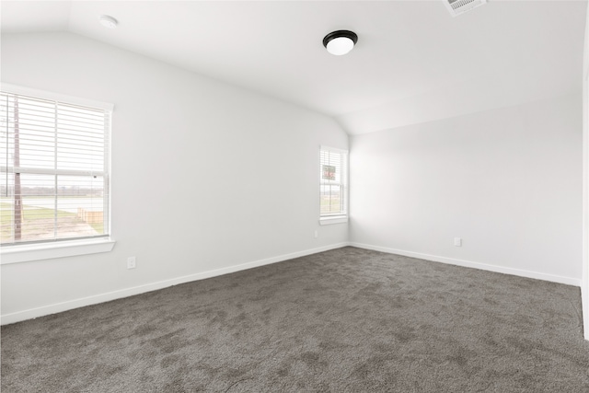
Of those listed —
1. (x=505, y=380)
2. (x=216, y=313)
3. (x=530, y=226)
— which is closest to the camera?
(x=505, y=380)

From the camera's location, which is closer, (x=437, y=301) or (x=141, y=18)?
(x=141, y=18)

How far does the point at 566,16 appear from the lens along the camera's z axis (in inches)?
89.0

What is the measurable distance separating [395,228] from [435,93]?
234cm

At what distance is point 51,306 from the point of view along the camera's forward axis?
2.54 metres

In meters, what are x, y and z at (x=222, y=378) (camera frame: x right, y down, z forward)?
(-0.44, 1.12, 1.69)

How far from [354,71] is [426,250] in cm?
314

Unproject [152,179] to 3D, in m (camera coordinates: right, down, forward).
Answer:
(-1.61, -0.19, 3.13)

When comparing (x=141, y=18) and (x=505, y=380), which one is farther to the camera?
(x=141, y=18)

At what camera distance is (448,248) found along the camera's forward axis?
441cm

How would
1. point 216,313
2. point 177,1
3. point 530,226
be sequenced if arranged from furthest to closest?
1. point 530,226
2. point 216,313
3. point 177,1

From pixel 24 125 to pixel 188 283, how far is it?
2227 millimetres

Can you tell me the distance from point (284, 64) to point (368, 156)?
279 centimetres

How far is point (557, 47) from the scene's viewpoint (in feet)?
8.96

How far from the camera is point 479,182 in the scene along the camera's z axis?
410 cm

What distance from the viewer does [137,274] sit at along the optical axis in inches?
120

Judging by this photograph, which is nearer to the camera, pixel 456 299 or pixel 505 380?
pixel 505 380

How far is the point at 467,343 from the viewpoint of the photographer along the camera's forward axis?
2.07 m

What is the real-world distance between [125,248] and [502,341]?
3.55 m

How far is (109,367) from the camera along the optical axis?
70.5 inches

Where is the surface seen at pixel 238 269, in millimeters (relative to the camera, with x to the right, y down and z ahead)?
(-793, 1036, 3938)

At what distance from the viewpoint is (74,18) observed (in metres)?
2.44

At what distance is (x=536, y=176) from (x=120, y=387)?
16.0ft
